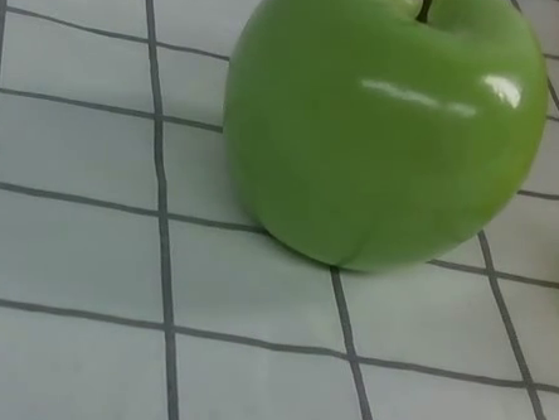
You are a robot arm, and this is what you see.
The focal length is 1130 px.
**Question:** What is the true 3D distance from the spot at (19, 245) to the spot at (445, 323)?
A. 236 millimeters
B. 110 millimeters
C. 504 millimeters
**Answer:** B

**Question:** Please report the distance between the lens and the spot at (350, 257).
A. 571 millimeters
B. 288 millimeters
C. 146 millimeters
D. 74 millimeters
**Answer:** B

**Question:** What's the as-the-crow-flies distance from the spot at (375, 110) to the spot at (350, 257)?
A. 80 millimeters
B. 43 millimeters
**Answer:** B

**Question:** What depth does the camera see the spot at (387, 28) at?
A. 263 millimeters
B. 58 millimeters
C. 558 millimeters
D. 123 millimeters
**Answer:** A

